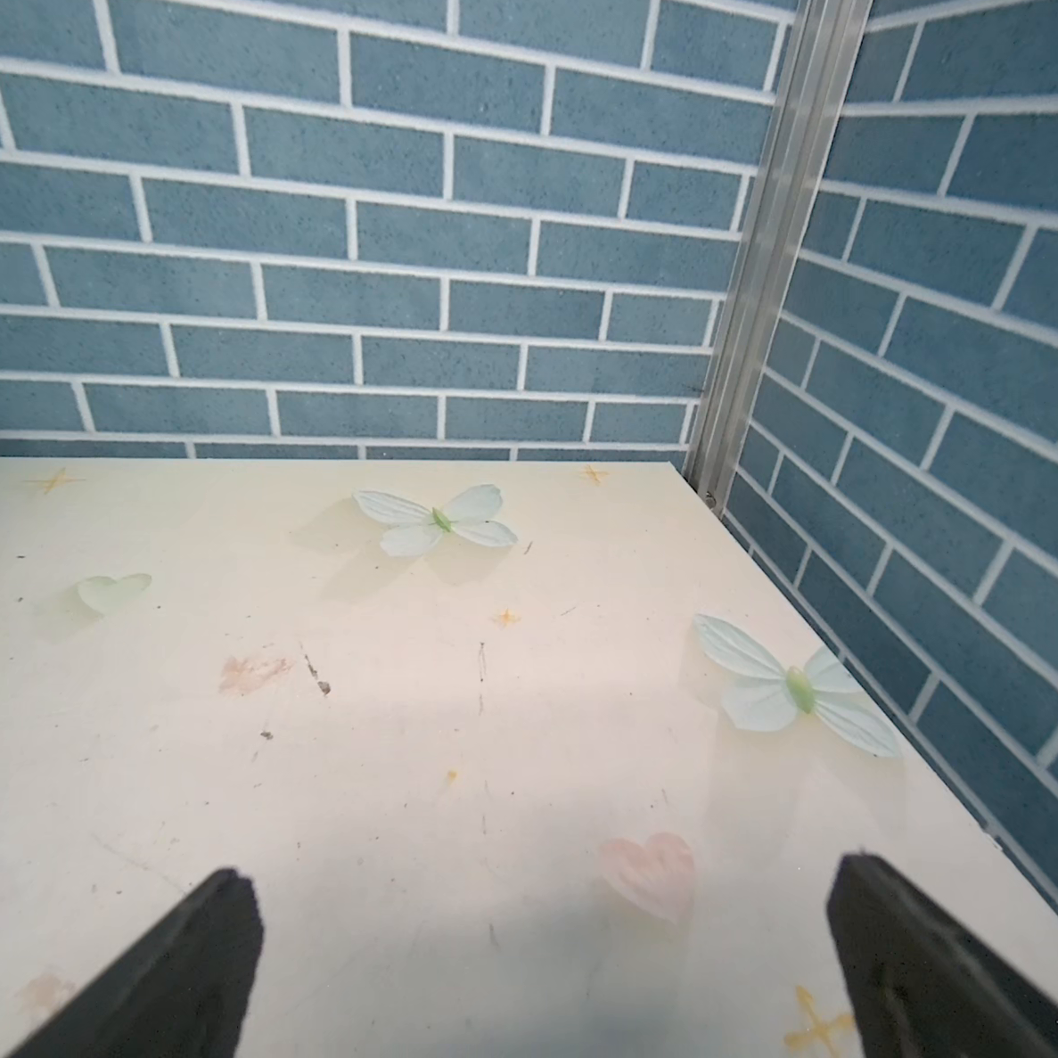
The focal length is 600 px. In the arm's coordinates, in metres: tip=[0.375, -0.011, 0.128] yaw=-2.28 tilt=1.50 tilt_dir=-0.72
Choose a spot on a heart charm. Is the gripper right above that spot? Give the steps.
Heart charm: pixel (650, 873)
Spot straight below the gripper: below the picture
Error right in the picture: about 0.056 m
Error up in the picture: about 0.079 m
Picture right, in the arm's axes = (cos(yaw), sin(yaw)) = (cos(-2.28), sin(-2.28)) = (-0.651, -0.759)
Picture up, in the arm's axes = (-sin(yaw), cos(yaw)) = (0.759, -0.651)
Move = error right * picture right + error up * picture up = 0.056 * (-0.651, -0.759) + 0.079 * (0.759, -0.651) = (0.024, -0.094) m
New position = tip + move = (0.375, -0.011) + (0.024, -0.094) = (0.399, -0.105) m
Length of the move = sqrt(0.024^2 + (-0.094)^2) = 0.097 m
Lined up (within 0.02 m)? 0.097 >= 0.02, so no
